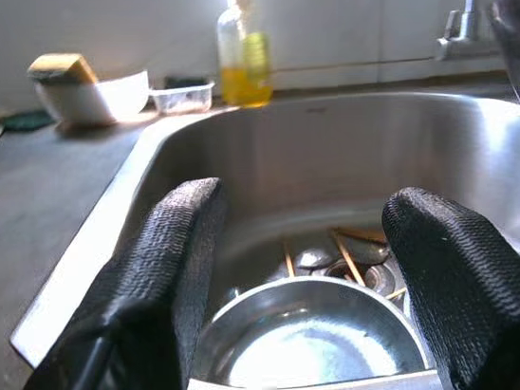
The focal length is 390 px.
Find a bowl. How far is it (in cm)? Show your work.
Position in the image: (111, 101)
Edge pixels: (45, 106), (147, 95)
Size in pixels = sqrt((147 - 45)**2 + (106 - 95)**2) = 103 px
Real size ~ 12.3 cm
Depth = focal length * real size / size in pixels = 390 * 12.3 / 103 = 46.6 cm
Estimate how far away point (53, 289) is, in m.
0.192
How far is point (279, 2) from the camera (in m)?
0.560
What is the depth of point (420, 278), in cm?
8.3
